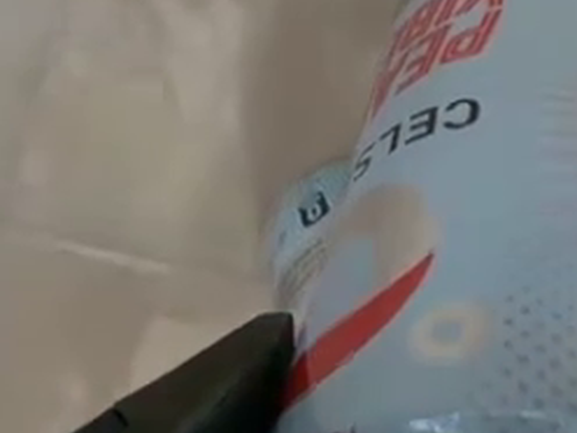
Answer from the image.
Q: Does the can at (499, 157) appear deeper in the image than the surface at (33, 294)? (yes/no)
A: No
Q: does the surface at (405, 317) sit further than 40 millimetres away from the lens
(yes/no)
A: Yes
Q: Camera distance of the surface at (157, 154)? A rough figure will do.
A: It's roughly 21 centimetres from the lens.
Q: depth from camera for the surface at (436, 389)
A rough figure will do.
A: Estimated at 8 centimetres.
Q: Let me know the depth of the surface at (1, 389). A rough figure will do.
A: It's roughly 25 centimetres from the lens.
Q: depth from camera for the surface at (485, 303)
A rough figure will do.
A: About 8 centimetres.
